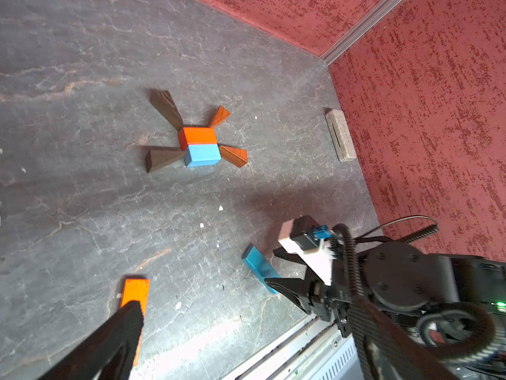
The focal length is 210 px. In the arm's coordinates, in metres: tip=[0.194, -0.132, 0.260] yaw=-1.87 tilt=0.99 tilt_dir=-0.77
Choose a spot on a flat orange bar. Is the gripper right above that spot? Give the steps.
Flat orange bar: pixel (135, 293)
Going straight down, the gripper lands at: (143, 288)
Offset right in the image ≈ -0.008 m
Offset up in the image ≈ -0.006 m
Image right, in the arm's axes = (cos(yaw), sin(yaw)) = (cos(-1.87), sin(-1.87)) = (-0.295, -0.956)
Image up, in the arm's axes = (-sin(yaw), cos(yaw)) = (0.956, -0.295)
Move = offset right · image right + offset up · image up = -0.008 · (-0.295, -0.956) + (-0.006) · (0.956, -0.295) = (-0.003, 0.009) m
Goal = tip + move = (0.194, -0.132) + (-0.003, 0.009) = (0.191, -0.123) m
Distance to move = √((-0.003)² + 0.009²) = 0.009 m
Lined up (within 0.02 m)? 0.009 < 0.02, so yes
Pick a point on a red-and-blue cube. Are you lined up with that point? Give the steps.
Red-and-blue cube: pixel (200, 146)
Going straight down, the gripper lands at: (143, 288)
Offset right in the image ≈ 0.055 m
Offset up in the image ≈ 0.211 m
Image right, in the arm's axes = (cos(yaw), sin(yaw)) = (cos(-1.87), sin(-1.87)) = (-0.295, -0.956)
Image up, in the arm's axes = (-sin(yaw), cos(yaw)) = (0.956, -0.295)
Move = offset right · image right + offset up · image up = 0.055 · (-0.295, -0.956) + 0.211 · (0.956, -0.295) = (0.185, -0.115) m
Goal = tip + move = (0.194, -0.132) + (0.185, -0.115) = (0.379, -0.247) m
Distance to move = √(0.185² + (-0.115)²) = 0.218 m
Lined up (within 0.02 m)? 0.218 ≥ 0.02, so no
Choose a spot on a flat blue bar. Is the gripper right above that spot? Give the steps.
Flat blue bar: pixel (258, 266)
Going straight down, the gripper lands at: (143, 288)
Offset right in the image ≈ 0.191 m
Offset up in the image ≈ 0.029 m
Image right, in the arm's axes = (cos(yaw), sin(yaw)) = (cos(-1.87), sin(-1.87)) = (-0.295, -0.956)
Image up, in the arm's axes = (-sin(yaw), cos(yaw)) = (0.956, -0.295)
Move = offset right · image right + offset up · image up = 0.191 · (-0.295, -0.956) + 0.029 · (0.956, -0.295) = (-0.029, -0.191) m
Goal = tip + move = (0.194, -0.132) + (-0.029, -0.191) = (0.165, -0.323) m
Distance to move = √((-0.029)² + (-0.191)²) = 0.193 m
Lined up (within 0.02 m)? 0.193 ≥ 0.02, so no
